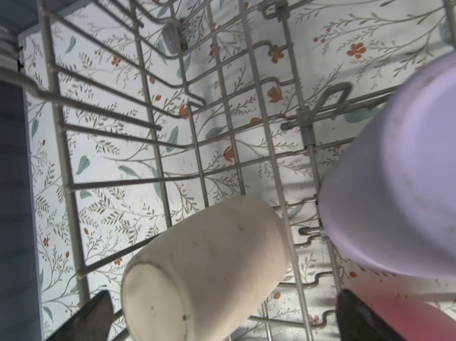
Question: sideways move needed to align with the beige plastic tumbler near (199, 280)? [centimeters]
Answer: 1.2cm to the left.

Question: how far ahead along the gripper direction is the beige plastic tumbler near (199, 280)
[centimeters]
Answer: 1.4cm.

